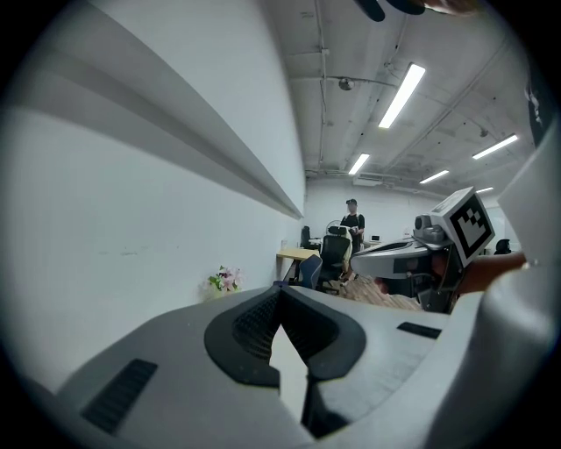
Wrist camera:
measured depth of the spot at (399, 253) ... 121 mm
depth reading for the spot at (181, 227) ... 437 mm
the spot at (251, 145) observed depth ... 575 mm
